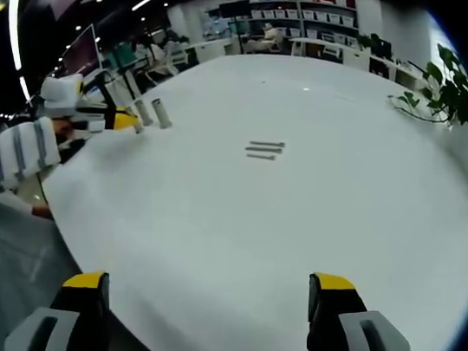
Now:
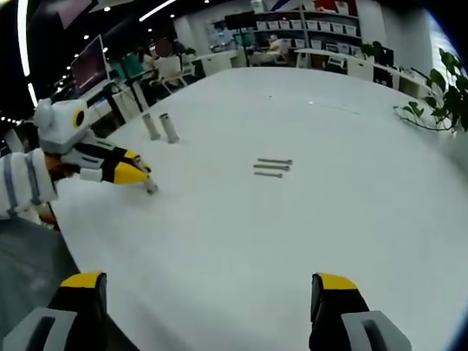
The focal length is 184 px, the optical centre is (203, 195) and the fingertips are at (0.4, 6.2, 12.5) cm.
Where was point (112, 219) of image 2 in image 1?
[105, 204]
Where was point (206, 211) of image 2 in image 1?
[199, 194]
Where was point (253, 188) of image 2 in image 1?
[245, 172]
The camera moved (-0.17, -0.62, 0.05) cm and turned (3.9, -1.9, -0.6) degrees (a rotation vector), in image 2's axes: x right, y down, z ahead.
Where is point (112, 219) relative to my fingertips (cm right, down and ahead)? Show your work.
In image 1: (105, 204)
Lens distortion: too large to triangulate
Depth by eye ≈ 26.1 cm
Right of the camera ≈ -14.2 cm
Down from the camera ≈ 3.9 cm
From the fingertips = (right, down, depth) - fingertips = (-14.2, 3.9, 26.1) - (0.4, 6.2, 12.5) = (-14.6, -2.3, 13.6) cm
Would the fingertips close on that exact spot? no
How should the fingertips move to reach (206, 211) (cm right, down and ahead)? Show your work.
In image 1: (199, 194)
Lens distortion: small
With the camera's turn undone = (199, 194) rotated by (-3.9, 1.9, 0.6) degrees = (205, 207)
Shift in y = 207 - 211 = -4 px, too small to triangulate
Depth by eye ≈ 22.3 cm
Right of the camera ≈ 0.4 cm
Down from the camera ≈ 2.1 cm
From the fingertips = (right, down, depth) - fingertips = (0.4, 2.1, 22.3) - (0.4, 6.2, 12.5) = (0.0, -4.1, 9.8) cm
Would the fingertips close on that exact spot? no
